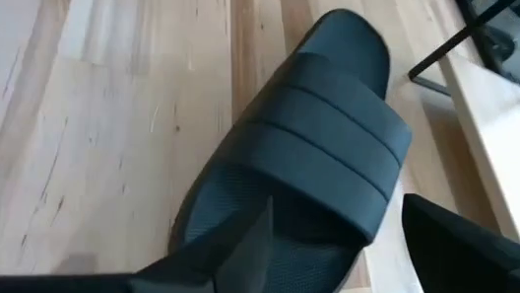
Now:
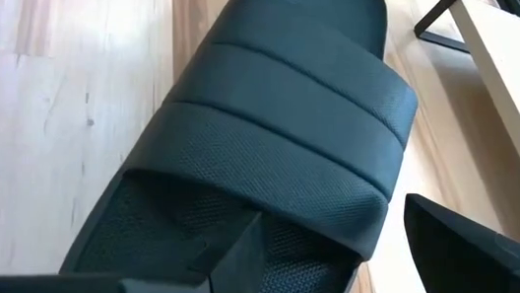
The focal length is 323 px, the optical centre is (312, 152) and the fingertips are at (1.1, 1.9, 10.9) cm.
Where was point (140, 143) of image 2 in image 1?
[225, 146]
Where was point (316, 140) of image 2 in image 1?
[347, 155]
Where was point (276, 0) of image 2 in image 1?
[321, 60]
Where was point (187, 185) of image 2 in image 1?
[260, 178]
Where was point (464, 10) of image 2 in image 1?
[449, 66]
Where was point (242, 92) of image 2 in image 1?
[300, 119]
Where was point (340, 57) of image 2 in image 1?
[361, 101]
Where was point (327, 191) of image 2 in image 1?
[352, 189]
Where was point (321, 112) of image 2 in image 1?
[351, 137]
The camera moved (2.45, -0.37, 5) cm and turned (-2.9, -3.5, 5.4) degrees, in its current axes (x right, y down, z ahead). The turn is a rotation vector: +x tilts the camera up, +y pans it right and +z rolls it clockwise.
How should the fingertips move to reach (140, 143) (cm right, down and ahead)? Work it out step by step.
In image 1: (225, 146)
Lens distortion: small
Corrected for the turn = (225, 146) rotated by (2.9, 3.5, -5.4) degrees = (245, 137)
Disparity in x = 245 - 140 = 105 px
Pixels from centre = 245 - 312 = -67 px
Depth = (focal length * move right - pixels from centre * move ahead) / disparity = (323 * 2.45 - (-67) * 5) / 105 = (791.35 - (-335)) / 105 = 1126.35 / 105 = 10.7 cm
Right of the camera = (x - centre x) * depth / focal length = (140 - 312) * 10.7 / 323 = -5.7 cm
Down from the camera = (y - centre y) * depth / focal length = (143 - 152) * 10.7 / 323 = -0.3 cm
From the fingertips = (right, down, depth) - fingertips = (-5.7, -0.3, 10.7) - (1.1, 1.9, 10.9) = (-6.8, -2.2, -0.2) cm
Between the fingers? no
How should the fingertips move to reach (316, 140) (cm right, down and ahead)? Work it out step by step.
In image 1: (347, 155)
Lens distortion: small
Corrected for the turn = (347, 155) rotated by (2.9, 3.5, -5.4) degrees = (366, 134)
Disparity in x = 366 - 316 = 50 px
Pixels from centre = 366 - 312 = 54 px
Depth = (focal length * move right - pixels from centre * move ahead) / disparity = (323 * 2.45 - 54 * 5) / 50 = (791.35 - 270) / 50 = 521.35 / 50 = 10.4 cm
Right of the camera = (x - centre x) * depth / focal length = (316 - 312) * 10.4 / 323 = 0.1 cm
Down from the camera = (y - centre y) * depth / focal length = (140 - 152) * 10.4 / 323 = -0.4 cm
From the fingertips = (right, down, depth) - fingertips = (0.1, -0.4, 10.4) - (1.1, 1.9, 10.9) = (-1.0, -2.3, -0.5) cm
Between the fingers? no
